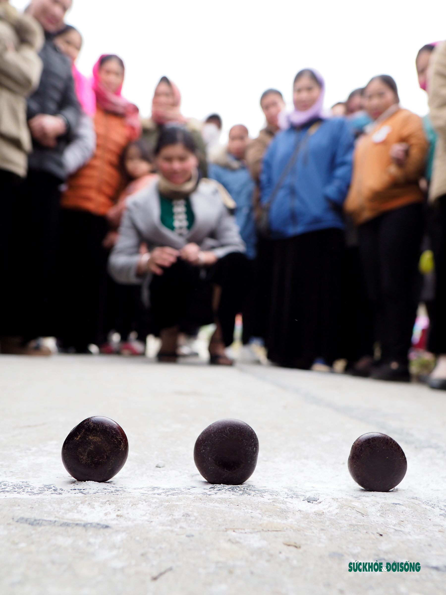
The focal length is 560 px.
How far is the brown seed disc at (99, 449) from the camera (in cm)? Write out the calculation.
Edges: (61, 448), (128, 448)
Physical size ≈ 9.2 cm
Size in the image = 128 - 61 = 67 px
Distance from the camera = focal length · physical size / size in the image = 560 · 9.2 / 67 = 76.9 cm
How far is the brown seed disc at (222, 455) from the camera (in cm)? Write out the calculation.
Edges: (226, 418), (226, 484)
Physical size ≈ 9.3 cm
Size in the image = 484 - 418 = 66 px
Distance from the camera = focal length · physical size / size in the image = 560 · 9.3 / 66 = 78.9 cm
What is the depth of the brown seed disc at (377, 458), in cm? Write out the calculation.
Edges: (347, 462), (407, 462)
Physical size ≈ 8.4 cm
Size in the image = 407 - 347 = 60 px
Distance from the camera = focal length · physical size / size in the image = 560 · 8.4 / 60 = 78.4 cm
